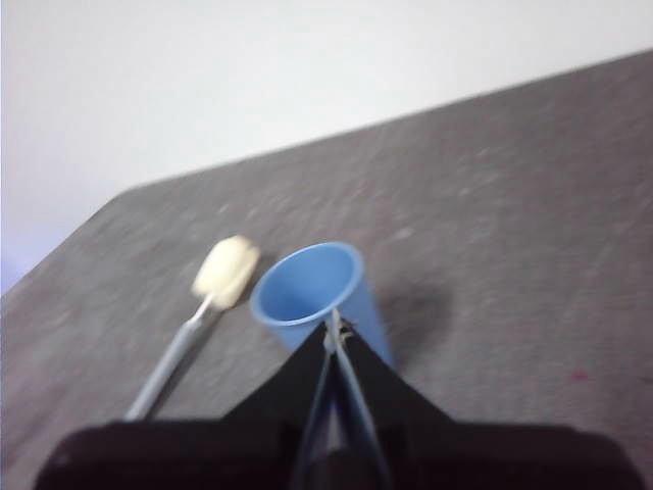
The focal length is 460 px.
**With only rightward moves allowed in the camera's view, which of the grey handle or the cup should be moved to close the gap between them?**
The grey handle.

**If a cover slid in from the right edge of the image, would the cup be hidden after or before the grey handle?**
Before.

